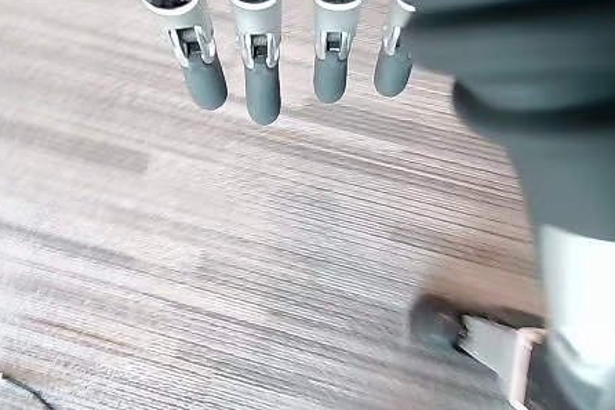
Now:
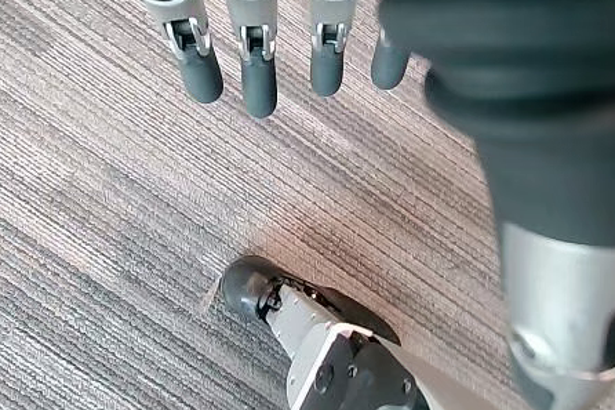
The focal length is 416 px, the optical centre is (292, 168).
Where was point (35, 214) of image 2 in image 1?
[192, 290]
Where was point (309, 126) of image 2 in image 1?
[365, 143]
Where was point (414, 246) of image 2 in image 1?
[492, 209]
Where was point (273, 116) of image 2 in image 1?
[333, 147]
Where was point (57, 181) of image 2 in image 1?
[194, 260]
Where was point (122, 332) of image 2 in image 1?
[286, 353]
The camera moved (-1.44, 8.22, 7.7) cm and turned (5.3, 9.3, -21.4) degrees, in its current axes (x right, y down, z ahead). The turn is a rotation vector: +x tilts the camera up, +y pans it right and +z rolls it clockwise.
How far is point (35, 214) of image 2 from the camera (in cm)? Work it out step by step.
In image 1: (192, 290)
Lens distortion: small
Corrected for the turn = (192, 290) rotated by (-5.3, -9.3, 21.4) degrees = (65, 279)
Parallax in y = 279 − 214 = 65 px
Pixels from centre = 279 − 168 = 111 px
Depth = (focal length × move down − pixels from centre × move ahead) / parallax = (416 × 8.22 − 111 × 7.7) / 65 = (3419.52 − 854.7) / 65 = 2564.82 / 65 = 39.5 cm
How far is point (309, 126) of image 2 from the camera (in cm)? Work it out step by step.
In image 1: (365, 143)
Lens distortion: small
Corrected for the turn = (365, 143) rotated by (-5.3, -9.3, 21.4) degrees = (295, 196)
Parallax in y = 196 − 126 = 70 px
Pixels from centre = 196 − 168 = 28 px
Depth = (focal length × move down − pixels from centre × move ahead) / parallax = (416 × 8.22 − 28 × 7.7) / 70 = (3419.52 − 215.6) / 70 = 3203.92 / 70 = 45.8 cm
